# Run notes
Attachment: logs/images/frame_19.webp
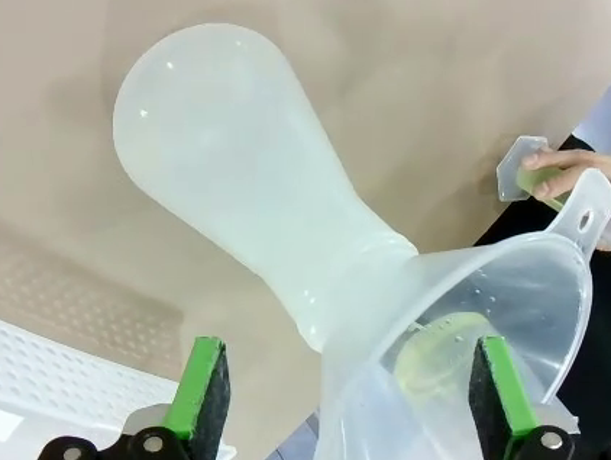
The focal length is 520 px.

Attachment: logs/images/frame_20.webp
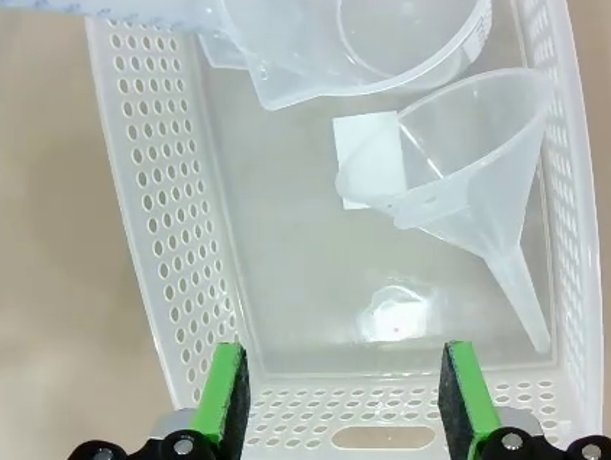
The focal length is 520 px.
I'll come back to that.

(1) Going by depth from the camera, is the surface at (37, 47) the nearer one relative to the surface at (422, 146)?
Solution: no
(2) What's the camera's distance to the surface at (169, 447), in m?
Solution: 0.099 m
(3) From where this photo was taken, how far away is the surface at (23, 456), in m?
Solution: 0.486 m
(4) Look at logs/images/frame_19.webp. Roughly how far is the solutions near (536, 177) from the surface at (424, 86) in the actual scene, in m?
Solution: 0.125 m
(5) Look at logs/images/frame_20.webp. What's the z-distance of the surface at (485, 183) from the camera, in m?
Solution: 0.263 m
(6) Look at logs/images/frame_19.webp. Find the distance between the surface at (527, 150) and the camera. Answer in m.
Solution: 0.441 m
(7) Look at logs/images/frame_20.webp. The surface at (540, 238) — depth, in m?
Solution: 0.263 m
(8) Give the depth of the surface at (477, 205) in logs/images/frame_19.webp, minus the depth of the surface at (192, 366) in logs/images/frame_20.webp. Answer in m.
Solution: 0.192 m
